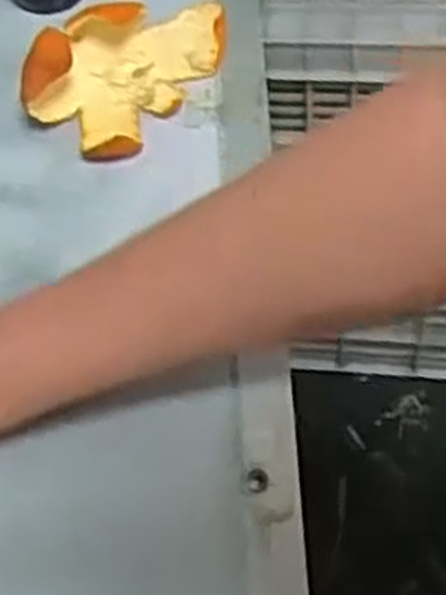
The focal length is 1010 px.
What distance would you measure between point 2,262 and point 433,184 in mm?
247

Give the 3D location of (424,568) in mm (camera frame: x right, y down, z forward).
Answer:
(206, 278, 1027)

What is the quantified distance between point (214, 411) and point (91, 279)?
0.284 ft

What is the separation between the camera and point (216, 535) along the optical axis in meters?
0.433

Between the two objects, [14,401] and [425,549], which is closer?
[14,401]

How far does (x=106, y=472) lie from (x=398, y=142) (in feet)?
0.652

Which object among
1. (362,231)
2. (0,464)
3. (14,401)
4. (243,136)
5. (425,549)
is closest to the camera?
(362,231)

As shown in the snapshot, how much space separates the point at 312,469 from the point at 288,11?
1.670 ft

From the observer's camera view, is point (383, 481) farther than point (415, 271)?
Yes

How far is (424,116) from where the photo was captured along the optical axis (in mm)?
352

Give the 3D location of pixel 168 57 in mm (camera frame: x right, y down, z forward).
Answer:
(-31, -135, 579)

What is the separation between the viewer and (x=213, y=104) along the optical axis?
0.566 m

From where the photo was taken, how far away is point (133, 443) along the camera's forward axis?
1.503 ft

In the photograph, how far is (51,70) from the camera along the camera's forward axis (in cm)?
53.3

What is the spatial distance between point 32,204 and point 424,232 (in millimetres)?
235

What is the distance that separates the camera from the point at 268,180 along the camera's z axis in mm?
387

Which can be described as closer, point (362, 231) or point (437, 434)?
point (362, 231)

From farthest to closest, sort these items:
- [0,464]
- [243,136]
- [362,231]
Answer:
[243,136], [0,464], [362,231]

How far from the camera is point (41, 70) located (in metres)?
0.532

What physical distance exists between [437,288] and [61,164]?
0.245m

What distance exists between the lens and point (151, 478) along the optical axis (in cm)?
44.9

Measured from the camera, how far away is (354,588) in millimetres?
1012

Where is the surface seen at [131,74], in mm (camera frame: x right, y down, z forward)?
(-51, -125, 573)
